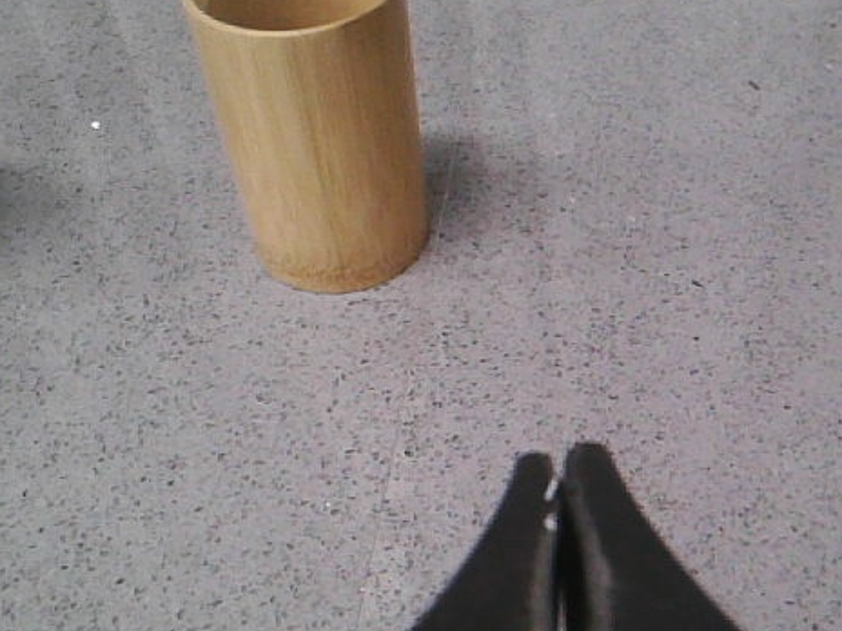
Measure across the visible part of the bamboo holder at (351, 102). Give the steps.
True size: about 7.4 cm
Edge pixels: (218, 121), (413, 100)
Size in pixels = sqrt((413 - 218)^2 + (121 - 100)^2) = 196 px
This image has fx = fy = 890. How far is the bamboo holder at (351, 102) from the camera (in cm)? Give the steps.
Depth = focal length * true size / size in pixels = 890 * 7.4 / 196 = 33.6 cm
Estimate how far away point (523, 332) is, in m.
0.38
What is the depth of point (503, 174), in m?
0.46
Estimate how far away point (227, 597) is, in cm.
29.6
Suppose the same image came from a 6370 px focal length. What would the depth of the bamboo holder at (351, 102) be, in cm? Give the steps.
Depth = focal length * true size / size in pixels = 6370 * 7.4 / 196 = 240.5 cm
